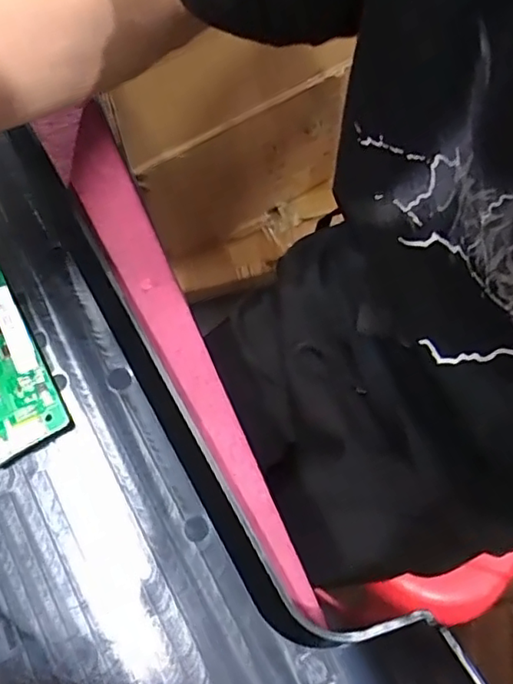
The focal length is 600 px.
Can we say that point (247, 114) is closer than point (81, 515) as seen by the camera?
No

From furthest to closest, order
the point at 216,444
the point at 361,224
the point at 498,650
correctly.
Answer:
1. the point at 498,650
2. the point at 361,224
3. the point at 216,444

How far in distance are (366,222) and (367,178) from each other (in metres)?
0.04

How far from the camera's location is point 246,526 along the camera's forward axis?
0.29 metres

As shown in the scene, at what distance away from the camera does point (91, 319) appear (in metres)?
0.31

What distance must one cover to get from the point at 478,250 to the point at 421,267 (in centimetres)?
6.9

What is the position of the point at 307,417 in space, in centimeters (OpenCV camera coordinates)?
(4.0, 6.1, 49.1)

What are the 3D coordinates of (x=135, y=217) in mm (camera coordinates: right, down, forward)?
(-68, -70, 334)

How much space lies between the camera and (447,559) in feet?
1.58

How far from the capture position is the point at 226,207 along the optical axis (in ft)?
2.74

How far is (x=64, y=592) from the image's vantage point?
269 mm

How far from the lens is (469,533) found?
0.46 metres

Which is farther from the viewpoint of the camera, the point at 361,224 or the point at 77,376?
the point at 361,224

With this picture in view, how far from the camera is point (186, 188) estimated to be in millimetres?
734

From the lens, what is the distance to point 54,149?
0.34 metres

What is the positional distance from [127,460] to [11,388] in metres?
0.07

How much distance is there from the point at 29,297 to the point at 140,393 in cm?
8.1

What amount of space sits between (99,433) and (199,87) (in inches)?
17.93

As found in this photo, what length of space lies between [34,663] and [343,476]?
0.868 feet

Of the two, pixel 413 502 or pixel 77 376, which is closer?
pixel 77 376

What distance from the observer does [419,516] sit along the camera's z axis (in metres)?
0.46

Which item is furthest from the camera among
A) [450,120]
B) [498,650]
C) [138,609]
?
[498,650]

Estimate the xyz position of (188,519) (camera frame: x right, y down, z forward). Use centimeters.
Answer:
(-3.2, 8.3, 28.4)
